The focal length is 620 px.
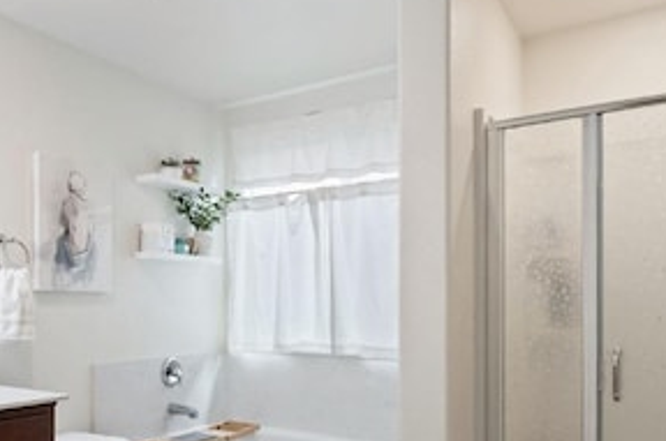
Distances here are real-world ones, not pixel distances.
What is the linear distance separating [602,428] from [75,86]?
261 centimetres

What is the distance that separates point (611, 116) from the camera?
242 centimetres

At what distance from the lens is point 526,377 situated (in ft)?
7.87

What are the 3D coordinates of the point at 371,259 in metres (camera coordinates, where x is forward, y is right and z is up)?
(3.55, 0.18, -0.23)

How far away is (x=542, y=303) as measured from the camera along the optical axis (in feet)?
7.93

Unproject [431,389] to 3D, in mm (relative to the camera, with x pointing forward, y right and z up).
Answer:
(2093, 302, -559)

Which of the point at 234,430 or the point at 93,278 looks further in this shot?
the point at 234,430

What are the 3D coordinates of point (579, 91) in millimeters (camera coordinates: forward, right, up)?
(3218, 1029, 541)

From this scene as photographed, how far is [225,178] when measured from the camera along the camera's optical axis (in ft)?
13.3

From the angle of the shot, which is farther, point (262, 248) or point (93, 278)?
point (262, 248)

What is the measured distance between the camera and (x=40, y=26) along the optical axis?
2.66m

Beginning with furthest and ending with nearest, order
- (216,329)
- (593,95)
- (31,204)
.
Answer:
(216,329), (593,95), (31,204)

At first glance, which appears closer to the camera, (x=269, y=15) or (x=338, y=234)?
(x=269, y=15)

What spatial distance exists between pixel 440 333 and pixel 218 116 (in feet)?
8.10

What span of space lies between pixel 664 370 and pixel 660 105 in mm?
856

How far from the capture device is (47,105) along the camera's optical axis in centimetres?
273

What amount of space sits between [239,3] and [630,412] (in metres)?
2.10

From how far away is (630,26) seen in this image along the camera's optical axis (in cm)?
317

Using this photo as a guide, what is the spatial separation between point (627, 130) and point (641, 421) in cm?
96

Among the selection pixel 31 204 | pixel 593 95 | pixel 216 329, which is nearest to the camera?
pixel 31 204

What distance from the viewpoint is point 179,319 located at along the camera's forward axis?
3.50m

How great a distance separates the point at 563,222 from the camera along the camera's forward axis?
2440mm

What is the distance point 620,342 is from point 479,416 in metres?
0.51
